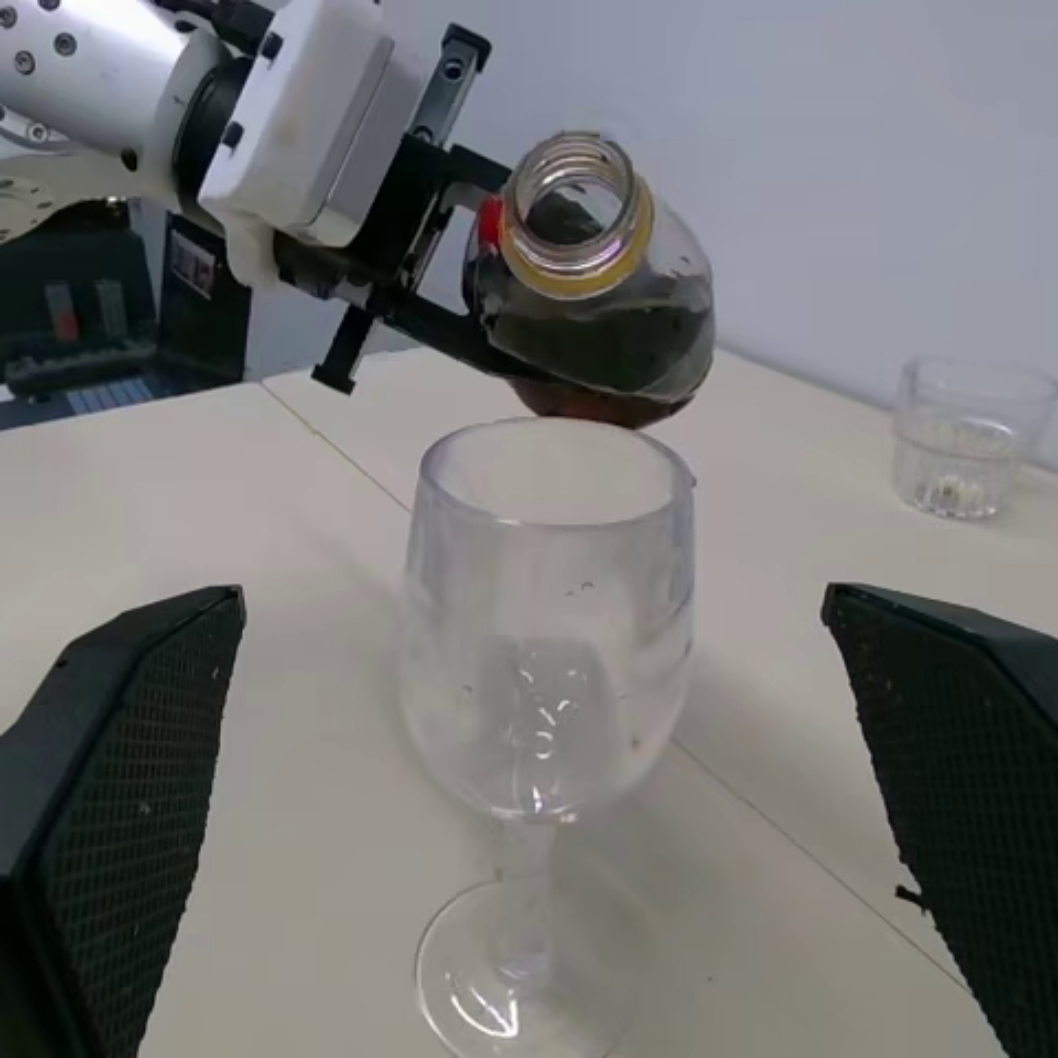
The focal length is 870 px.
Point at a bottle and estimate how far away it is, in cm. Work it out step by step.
Position in the image: (587, 281)
Opposite edges: (494, 343), (688, 231)
Span in the image = sqrt((688 - 494)**2 + (343 - 231)**2) = 224 px
Real span ~ 5.2 cm
Depth = focal length * real span / span in the image = 870 * 5.2 / 224 = 20.2 cm
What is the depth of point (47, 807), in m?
0.059
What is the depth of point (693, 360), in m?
0.215
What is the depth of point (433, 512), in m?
0.189
